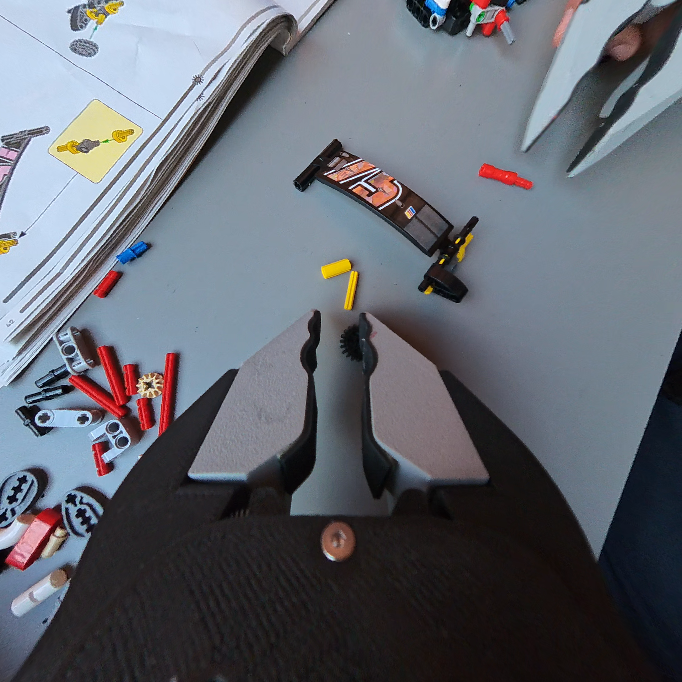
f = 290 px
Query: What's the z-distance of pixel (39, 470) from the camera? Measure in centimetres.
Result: around 13.4 centimetres
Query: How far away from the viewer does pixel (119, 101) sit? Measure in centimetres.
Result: around 15.3 centimetres
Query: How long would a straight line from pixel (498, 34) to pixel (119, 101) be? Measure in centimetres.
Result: around 26.9 centimetres
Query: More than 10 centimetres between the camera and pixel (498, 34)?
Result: yes
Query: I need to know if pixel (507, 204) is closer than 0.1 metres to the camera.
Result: no
